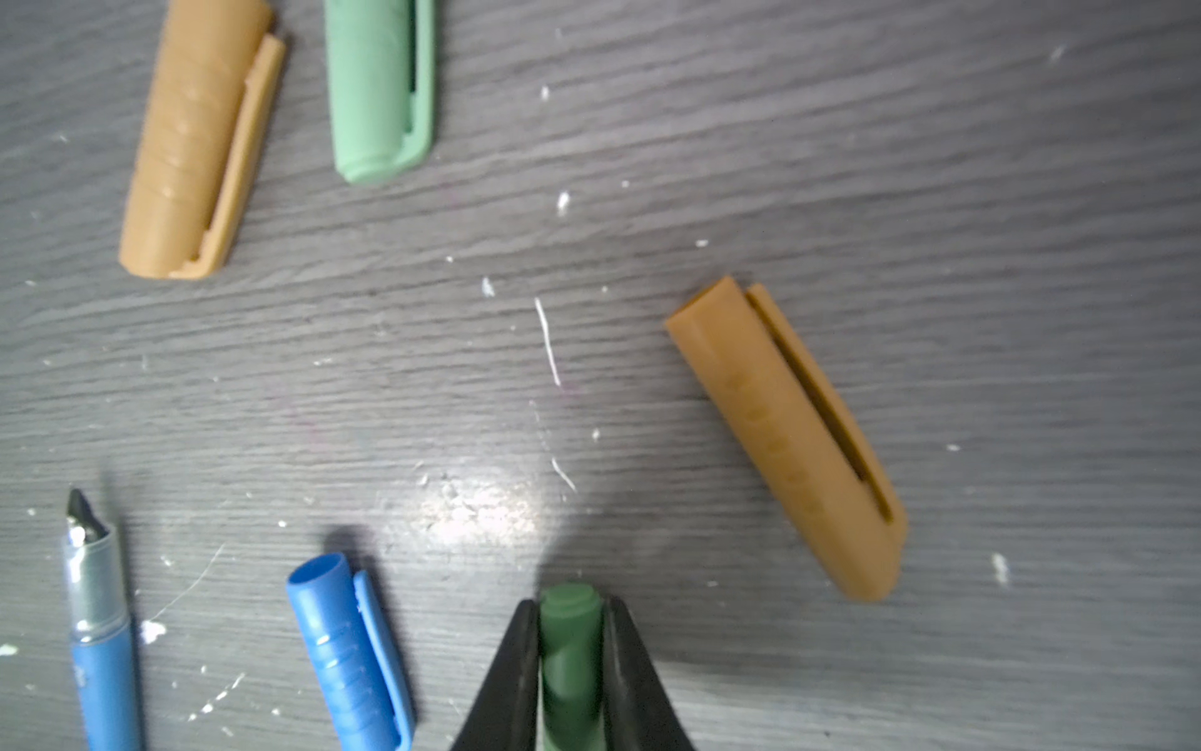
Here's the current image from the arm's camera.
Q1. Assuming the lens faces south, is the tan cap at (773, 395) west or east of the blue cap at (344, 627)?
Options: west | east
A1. west

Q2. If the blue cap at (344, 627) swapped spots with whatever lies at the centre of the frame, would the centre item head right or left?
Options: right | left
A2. left

